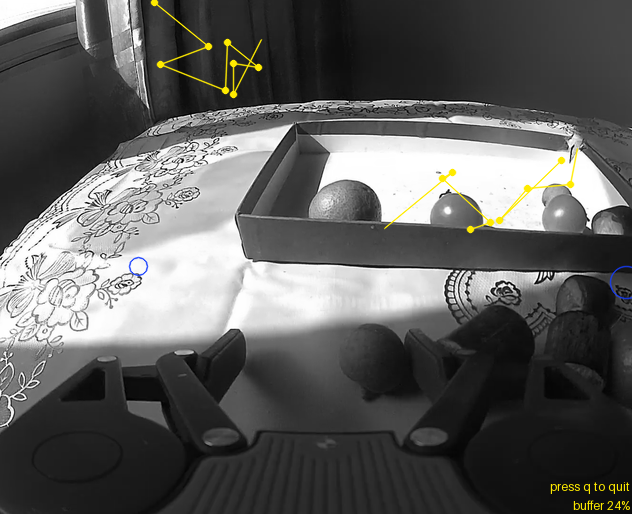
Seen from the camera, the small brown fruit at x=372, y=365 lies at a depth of 13.7 cm.
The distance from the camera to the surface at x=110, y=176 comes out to 38.7 cm.
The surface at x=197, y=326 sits 18.4 cm from the camera.
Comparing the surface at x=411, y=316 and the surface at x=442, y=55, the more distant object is the surface at x=442, y=55.
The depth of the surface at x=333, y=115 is 48.0 cm.
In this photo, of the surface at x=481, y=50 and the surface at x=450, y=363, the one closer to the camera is the surface at x=450, y=363.
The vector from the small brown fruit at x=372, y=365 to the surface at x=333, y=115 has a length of 42.2 cm.
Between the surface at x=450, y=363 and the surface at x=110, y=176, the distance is 43.7 cm.
